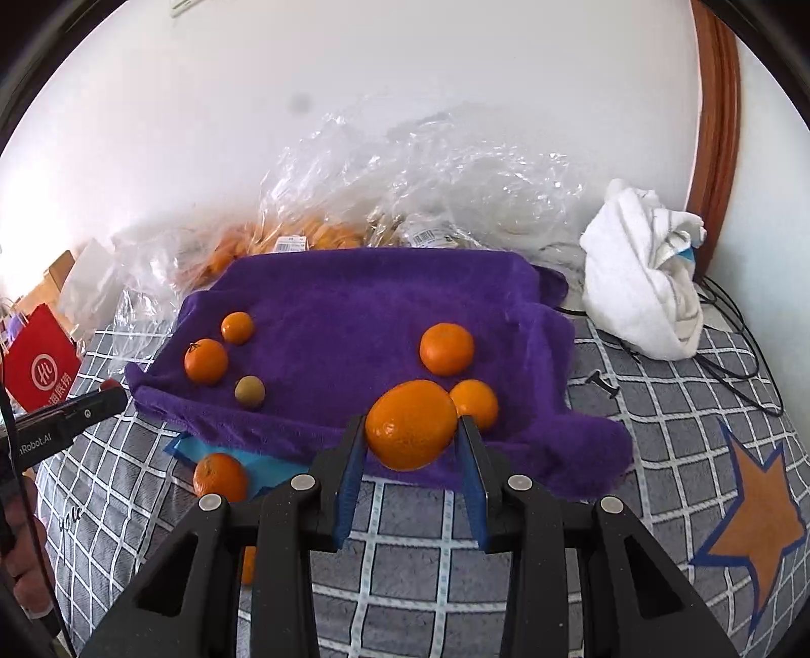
**The white cloth located at (x=639, y=295) stays where it is. Does the towel located at (x=341, y=321) need to be moved left or right to reach it?
A) left
B) right**
B

**Moving the white cloth located at (x=639, y=295) toward the tangerine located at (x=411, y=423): up or down, as seen in the picture?
A) down
B) up**
A

**In terms of the image's left and right, which way does the white cloth located at (x=639, y=295) go to reach the tangerine?
A) right
B) left**
B

**From where the camera sits, is the towel located at (x=341, y=321) farther or closer than the tangerine?
A) closer
B) farther**
B

**Is the tangerine more than 6 centimeters wide?
A) No
B) Yes**
A

**The towel located at (x=341, y=321) won't move. To reach it, does the tangerine go up or down in the image?
A) down
B) up**
B

**If someone dragged the tangerine to the white cloth located at (x=639, y=295), would that drag bring the object closer to the camera or farther from it?
A) farther
B) closer**
A

